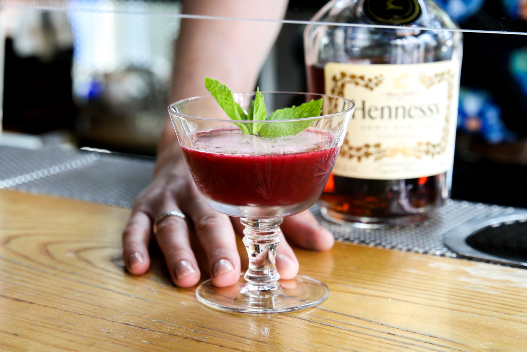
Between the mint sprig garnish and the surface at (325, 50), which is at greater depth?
The surface at (325, 50).
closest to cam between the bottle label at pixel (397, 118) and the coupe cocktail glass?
The coupe cocktail glass.
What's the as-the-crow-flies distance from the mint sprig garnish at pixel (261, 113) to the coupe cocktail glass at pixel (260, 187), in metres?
0.044 m.
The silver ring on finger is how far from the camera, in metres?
0.522 m.
